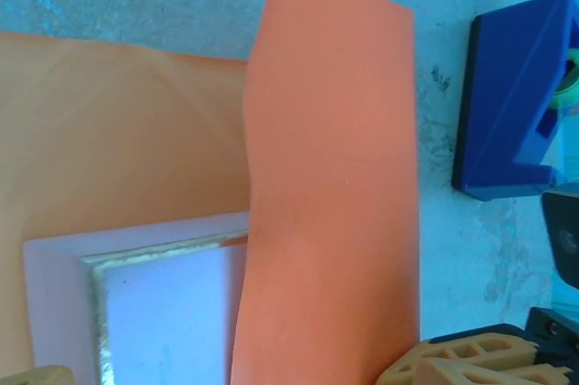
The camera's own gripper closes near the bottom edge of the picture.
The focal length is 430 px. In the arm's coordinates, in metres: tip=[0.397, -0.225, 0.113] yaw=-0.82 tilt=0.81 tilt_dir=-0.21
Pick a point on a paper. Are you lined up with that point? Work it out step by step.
Paper: pixel (330, 309)
Spot straight below the gripper: (183, 354)
Gap right in the image ≈ 0.061 m
Gap up in the image ≈ 0.004 m
Image right, in the arm's axes = (cos(yaw), sin(yaw)) = (cos(-0.82), sin(-0.82)) = (0.682, -0.731)
Image up, in the arm's axes = (-sin(yaw), cos(yaw)) = (0.731, 0.682)
Move = gap right × image right + gap up × image up = 0.061 × (0.682, -0.731) + 0.004 × (0.731, 0.682) = (0.045, -0.042) m
New position = tip + move = (0.397, -0.225) + (0.045, -0.042) = (0.442, -0.267) m
Distance to move = √(0.045² + (-0.042)²) = 0.062 m
Lined up (within 0.02 m)? 0.062 ≥ 0.02, so no
